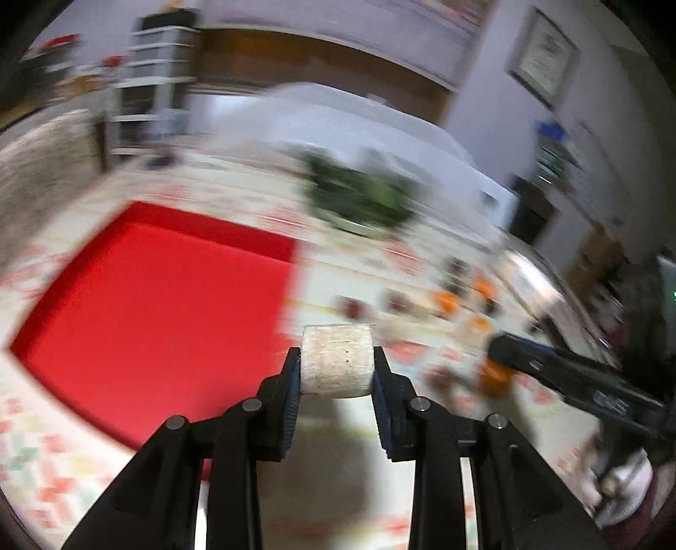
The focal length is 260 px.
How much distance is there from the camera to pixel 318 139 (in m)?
0.51

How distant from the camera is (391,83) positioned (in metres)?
1.15

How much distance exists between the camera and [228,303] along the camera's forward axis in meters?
0.23

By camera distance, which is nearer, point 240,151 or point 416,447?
point 416,447

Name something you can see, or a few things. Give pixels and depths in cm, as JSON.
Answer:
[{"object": "pale cylindrical fruit chunk", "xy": [337, 360], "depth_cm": 10.5}, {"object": "red tray", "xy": [161, 313], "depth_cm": 19.1}]

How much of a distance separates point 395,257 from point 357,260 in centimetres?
7.3

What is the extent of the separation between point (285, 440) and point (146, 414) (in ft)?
0.45

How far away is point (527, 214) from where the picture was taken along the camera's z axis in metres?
1.31

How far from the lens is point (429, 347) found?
0.27 metres

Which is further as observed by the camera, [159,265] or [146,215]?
[146,215]

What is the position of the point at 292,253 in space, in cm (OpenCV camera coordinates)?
(-4.8, -3.6, 28.2)

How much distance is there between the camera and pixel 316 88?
44.4cm

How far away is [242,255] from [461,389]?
28.1cm

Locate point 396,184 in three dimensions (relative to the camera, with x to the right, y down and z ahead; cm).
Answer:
(11.0, -18.7, 44.1)

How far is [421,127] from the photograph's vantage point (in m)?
0.50

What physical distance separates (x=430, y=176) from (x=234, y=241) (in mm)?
461

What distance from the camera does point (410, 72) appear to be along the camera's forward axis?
1085 millimetres

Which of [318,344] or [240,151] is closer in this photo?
[318,344]
